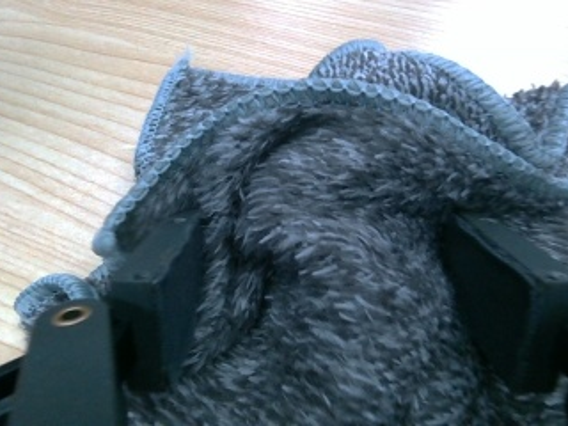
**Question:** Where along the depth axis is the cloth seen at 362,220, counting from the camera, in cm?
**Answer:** I'd estimate 8.6 cm.

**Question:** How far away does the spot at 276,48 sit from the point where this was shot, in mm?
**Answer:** The spot at 276,48 sits about 164 mm away.

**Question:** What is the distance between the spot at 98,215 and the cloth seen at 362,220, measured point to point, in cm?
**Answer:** Just about 8.6 cm.

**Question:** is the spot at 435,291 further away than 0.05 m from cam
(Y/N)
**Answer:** Y.

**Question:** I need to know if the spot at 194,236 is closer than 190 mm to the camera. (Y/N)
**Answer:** Y.

